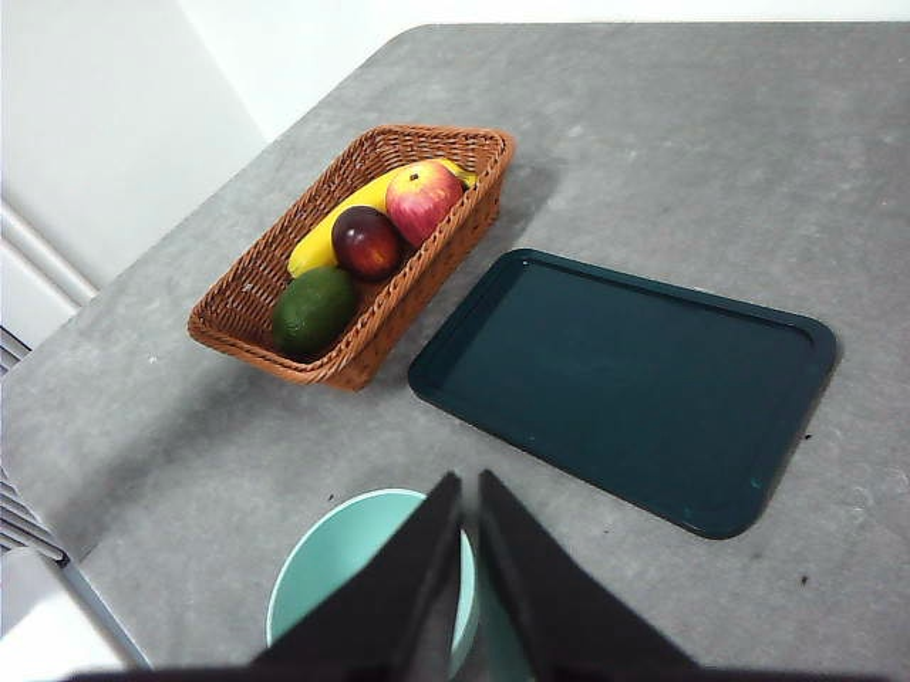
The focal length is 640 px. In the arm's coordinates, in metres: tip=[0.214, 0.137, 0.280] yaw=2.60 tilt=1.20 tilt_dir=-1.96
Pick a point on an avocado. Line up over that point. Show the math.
Avocado: at (316, 309)
Spot straight below the gripper: below the picture
Offset right in the picture ~ -0.195 m
Offset up in the picture ~ 0.319 m
Picture right, in the arm's axes = (cos(yaw), sin(yaw)) = (cos(2.60), sin(2.60)) = (-0.857, 0.516)
Picture up, in the arm's axes = (-sin(yaw), cos(yaw)) = (-0.516, -0.857)
Move = offset right * picture right + offset up * picture up = -0.195 * (-0.857, 0.516) + 0.319 * (-0.516, -0.857) = (0.003, -0.374) m
New position = tip + move = (0.214, 0.137) + (0.003, -0.374) = (0.217, -0.237) m
Distance to move = sqrt(0.003**2 + (-0.374)**2) = 0.374 m
Already lined up (within 0.02 m)? 0.374 >= 0.02, so no
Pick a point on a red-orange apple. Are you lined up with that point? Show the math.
Red-orange apple: at (423, 202)
Spot straight below the gripper: below the picture
Offset right in the picture ~ -0.099 m
Offset up in the picture ~ 0.398 m
Picture right, in the arm's axes = (cos(yaw), sin(yaw)) = (cos(2.60), sin(2.60)) = (-0.857, 0.516)
Picture up, in the arm's axes = (-sin(yaw), cos(yaw)) = (-0.516, -0.857)
Move = offset right * picture right + offset up * picture up = -0.099 * (-0.857, 0.516) + 0.398 * (-0.516, -0.857) = (-0.121, -0.392) m
New position = tip + move = (0.214, 0.137) + (-0.121, -0.392) = (0.093, -0.255) m
Distance to move = sqrt((-0.121)**2 + (-0.392)**2) = 0.410 m
Lined up (within 0.02 m)? 0.410 >= 0.02, so no
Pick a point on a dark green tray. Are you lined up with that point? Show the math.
Dark green tray: at (627, 384)
Spot straight below the gripper: below the picture
Offset right in the picture ~ 0.026 m
Offset up in the picture ~ 0.221 m
Picture right, in the arm's axes = (cos(yaw), sin(yaw)) = (cos(2.60), sin(2.60)) = (-0.857, 0.516)
Picture up, in the arm's axes = (-sin(yaw), cos(yaw)) = (-0.516, -0.857)
Move = offset right * picture right + offset up * picture up = 0.026 * (-0.857, 0.516) + 0.221 * (-0.516, -0.857) = (-0.136, -0.176) m
New position = tip + move = (0.214, 0.137) + (-0.136, -0.176) = (0.078, -0.039) m
Distance to move = sqrt((-0.136)**2 + (-0.176)**2) = 0.222 m
Lined up (within 0.02 m)? 0.222 >= 0.02, so no
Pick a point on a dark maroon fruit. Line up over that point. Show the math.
Dark maroon fruit: at (366, 240)
Spot straight below the gripper: below the picture
Offset right in the picture ~ -0.154 m
Offset up in the picture ~ 0.380 m
Picture right, in the arm's axes = (cos(yaw), sin(yaw)) = (cos(2.60), sin(2.60)) = (-0.857, 0.516)
Picture up, in the arm's axes = (-sin(yaw), cos(yaw)) = (-0.516, -0.857)
Move = offset right * picture right + offset up * picture up = -0.154 * (-0.857, 0.516) + 0.380 * (-0.516, -0.857) = (-0.064, -0.405) m
New position = tip + move = (0.214, 0.137) + (-0.064, -0.405) = (0.150, -0.268) m
Distance to move = sqrt((-0.064)**2 + (-0.405)**2) = 0.410 m
Already lined up (within 0.02 m)? 0.410 >= 0.02, so no
